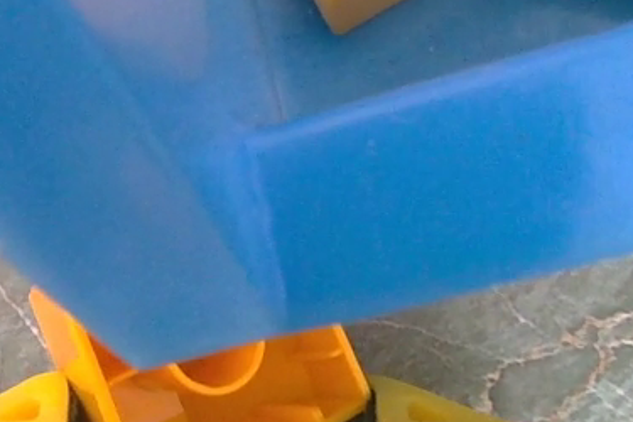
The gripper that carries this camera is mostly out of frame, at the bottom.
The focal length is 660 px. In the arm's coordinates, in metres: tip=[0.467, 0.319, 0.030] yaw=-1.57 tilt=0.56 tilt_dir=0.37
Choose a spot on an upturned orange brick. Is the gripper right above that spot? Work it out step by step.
Upturned orange brick: pixel (206, 416)
Where the gripper would land: (229, 413)
Offset right in the image ≈ -0.003 m
Offset up in the image ≈ -0.001 m
Image right, in the arm's axes = (cos(yaw), sin(yaw)) = (cos(-1.57), sin(-1.57)) = (0.001, -1.000)
Image up, in the arm's axes = (-sin(yaw), cos(yaw)) = (1.000, 0.001)
Move = offset right * image right + offset up * image up = -0.003 * (0.001, -1.000) + (-0.001) * (1.000, 0.001) = (-0.001, 0.003) m
Goal = tip + move = (0.467, 0.319) + (-0.001, 0.003) = (0.466, 0.322) m
Length of the move = sqrt((-0.001)^2 + 0.003^2) = 0.003 m
Lined up (within 0.02 m)? 0.003 < 0.02, so yes
